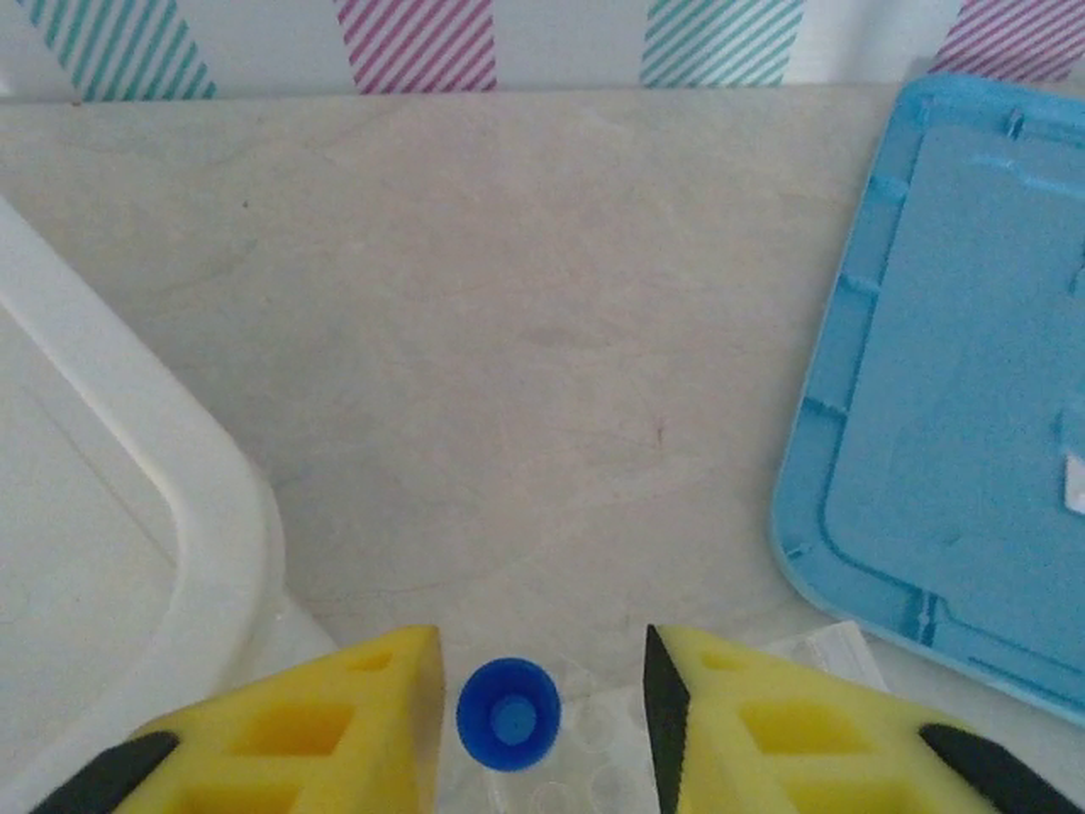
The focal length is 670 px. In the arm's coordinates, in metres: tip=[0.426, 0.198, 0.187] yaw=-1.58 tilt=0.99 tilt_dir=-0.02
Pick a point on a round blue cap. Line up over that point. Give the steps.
Round blue cap: at (511, 702)
Where the gripper would land: (545, 669)
Offset right in the image ≈ -0.005 m
Offset up in the image ≈ -0.004 m
Image right, in the arm's axes = (cos(yaw), sin(yaw)) = (cos(-1.58), sin(-1.58)) = (-0.009, -1.000)
Image up, in the arm's axes = (-sin(yaw), cos(yaw)) = (1.000, -0.009)
Move = offset right * image right + offset up * image up = -0.005 * (-0.009, -1.000) + (-0.004) * (1.000, -0.009) = (-0.004, 0.005) m
Target = tip + move = (0.426, 0.198) + (-0.004, 0.005) = (0.422, 0.203) m
Distance to move = sqrt((-0.004)^2 + 0.005^2) = 0.006 m
Lined up already (within 0.02 m)? 0.006 < 0.02, so yes
